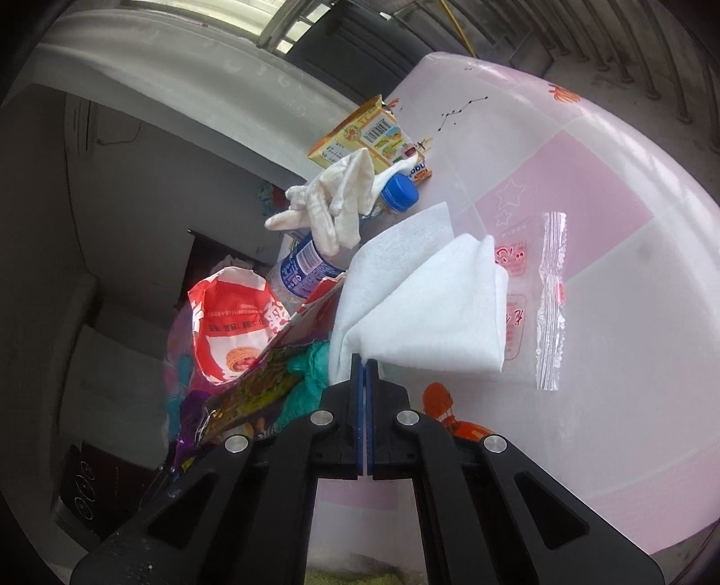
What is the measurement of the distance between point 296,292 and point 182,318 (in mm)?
2671

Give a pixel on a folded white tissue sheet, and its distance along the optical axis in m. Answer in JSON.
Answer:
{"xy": [418, 306], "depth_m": 0.127}

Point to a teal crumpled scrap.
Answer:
(311, 368)

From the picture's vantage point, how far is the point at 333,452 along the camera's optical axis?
2.70 inches

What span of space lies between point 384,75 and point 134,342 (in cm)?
445.0

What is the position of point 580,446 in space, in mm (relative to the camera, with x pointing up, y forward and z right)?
(-68, 83, 96)

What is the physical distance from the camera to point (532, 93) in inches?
6.94

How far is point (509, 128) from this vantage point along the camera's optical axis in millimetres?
191

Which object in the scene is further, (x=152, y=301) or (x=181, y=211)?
(x=152, y=301)

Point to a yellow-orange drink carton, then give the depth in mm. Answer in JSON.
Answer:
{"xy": [373, 134], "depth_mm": 227}

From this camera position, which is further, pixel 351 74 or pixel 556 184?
pixel 351 74

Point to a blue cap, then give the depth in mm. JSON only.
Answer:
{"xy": [398, 191], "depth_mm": 238}

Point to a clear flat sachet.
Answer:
[551,301]

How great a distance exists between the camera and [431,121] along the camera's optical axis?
1.019 feet

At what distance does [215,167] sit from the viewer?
1616mm

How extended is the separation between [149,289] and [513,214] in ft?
12.651

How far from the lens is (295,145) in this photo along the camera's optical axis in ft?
2.947

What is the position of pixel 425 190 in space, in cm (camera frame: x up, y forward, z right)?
(10.8, 26.3, 5.9)

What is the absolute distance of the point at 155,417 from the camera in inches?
103.18

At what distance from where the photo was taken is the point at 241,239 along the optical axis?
2206mm

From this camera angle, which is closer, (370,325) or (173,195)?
(370,325)

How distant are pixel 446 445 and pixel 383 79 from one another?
112.1 cm
